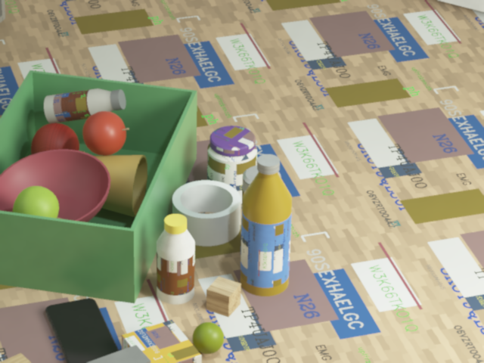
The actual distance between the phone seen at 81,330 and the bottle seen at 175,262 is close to 0.16 m.
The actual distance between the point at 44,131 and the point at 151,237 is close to 0.28 m.
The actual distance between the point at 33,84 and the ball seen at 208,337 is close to 0.60 m.
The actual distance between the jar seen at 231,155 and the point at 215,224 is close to 0.11 m.
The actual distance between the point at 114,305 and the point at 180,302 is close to 0.09 m.
